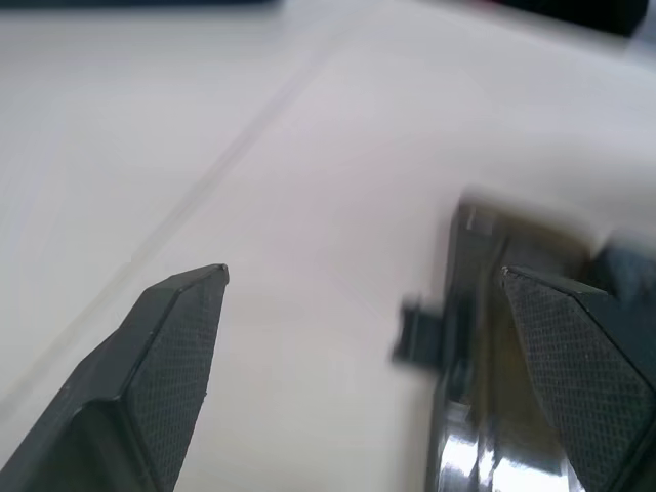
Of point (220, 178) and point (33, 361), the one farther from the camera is point (220, 178).
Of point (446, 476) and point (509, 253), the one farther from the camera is point (509, 253).
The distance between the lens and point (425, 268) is 20.3 cm.
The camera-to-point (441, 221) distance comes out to 22.5 cm.
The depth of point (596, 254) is 21.8 cm.
